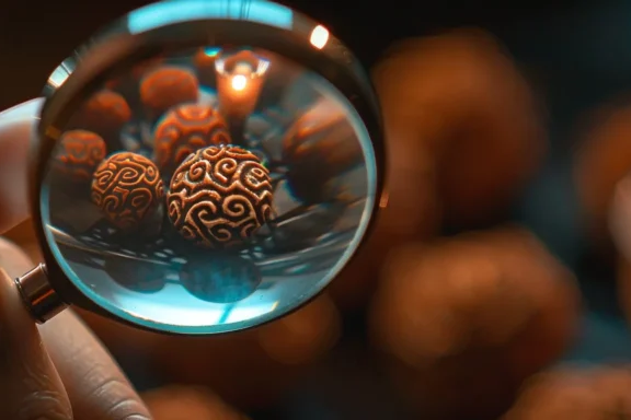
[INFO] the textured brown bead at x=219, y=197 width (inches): 0.8
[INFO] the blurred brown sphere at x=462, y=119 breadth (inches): 1.9
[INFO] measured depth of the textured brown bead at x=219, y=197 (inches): 9.1
